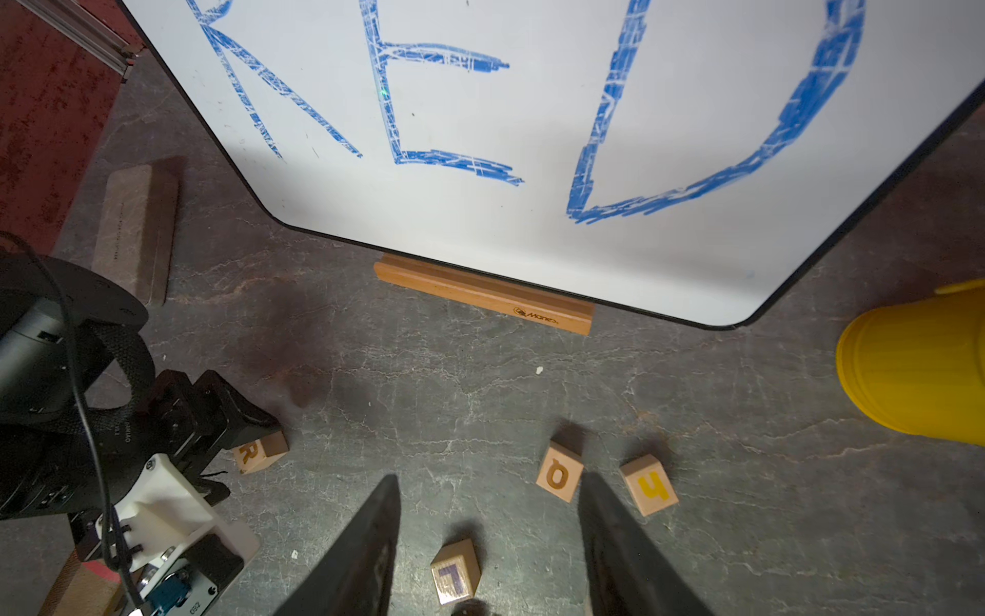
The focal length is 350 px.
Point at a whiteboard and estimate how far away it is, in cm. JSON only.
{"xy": [631, 152], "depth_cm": 17.7}
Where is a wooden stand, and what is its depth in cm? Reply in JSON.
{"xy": [542, 306], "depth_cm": 27.2}
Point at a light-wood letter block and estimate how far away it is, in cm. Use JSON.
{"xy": [644, 476], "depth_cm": 26.5}
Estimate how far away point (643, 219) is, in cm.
20.5
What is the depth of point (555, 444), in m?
0.301
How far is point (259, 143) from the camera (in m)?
0.261
